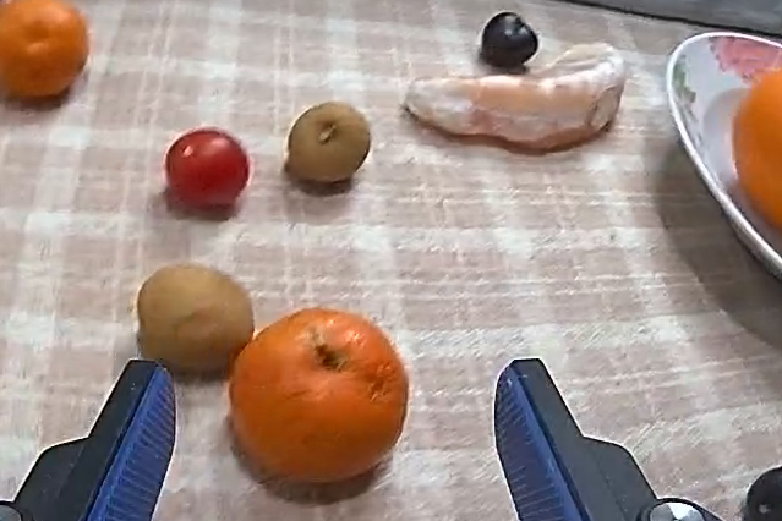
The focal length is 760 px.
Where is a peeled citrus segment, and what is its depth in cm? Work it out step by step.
Position in the image: (521, 113)
Edge pixels: (513, 74), (529, 152)
Span in the image = √((529 − 513)² + (152 − 74)²) = 80 px
Real span ≈ 2.9 cm
Distance = focal length × real span / span in the image = 760 × 2.9 / 80 = 27.6 cm
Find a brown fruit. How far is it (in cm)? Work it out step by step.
Position in the image: (192, 318)
Edge pixels: (136, 321), (253, 321)
Span in the image = 253 − 136 = 117 px
Real span ≈ 2.9 cm
Distance = focal length × real span / span in the image = 760 × 2.9 / 117 = 18.8 cm
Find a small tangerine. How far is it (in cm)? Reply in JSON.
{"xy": [36, 45], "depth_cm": 23.1}
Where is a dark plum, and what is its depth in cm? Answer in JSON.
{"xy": [507, 42], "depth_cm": 30.5}
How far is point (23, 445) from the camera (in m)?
0.159
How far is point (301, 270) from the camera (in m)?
0.218
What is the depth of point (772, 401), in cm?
20.9
